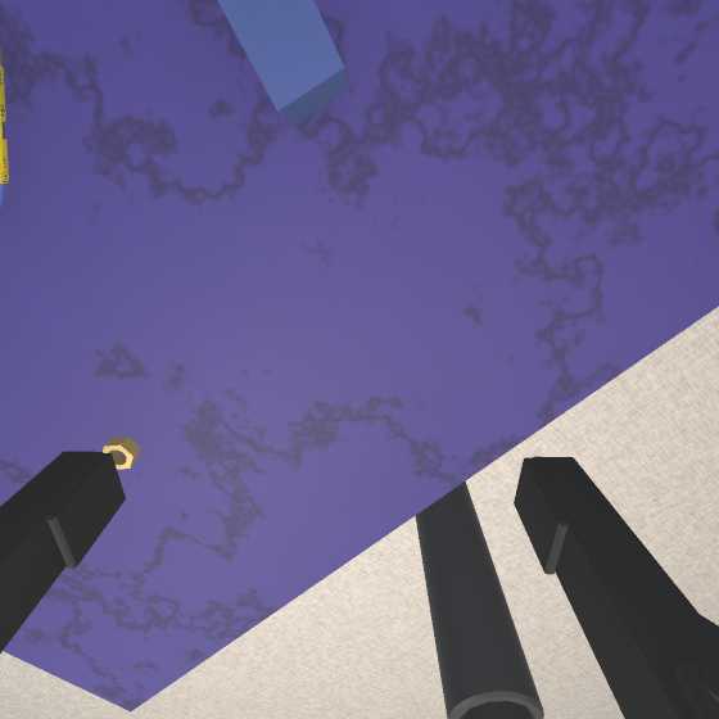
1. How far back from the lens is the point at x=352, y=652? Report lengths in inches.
roughly 55.4 inches
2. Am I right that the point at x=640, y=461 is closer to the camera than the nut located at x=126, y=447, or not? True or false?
false
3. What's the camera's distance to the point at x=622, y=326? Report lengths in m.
roughly 0.244 meters
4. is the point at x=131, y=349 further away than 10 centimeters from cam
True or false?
true
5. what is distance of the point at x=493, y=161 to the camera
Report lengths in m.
roughly 0.208 meters
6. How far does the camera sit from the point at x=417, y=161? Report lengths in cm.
roughly 20.8 centimeters
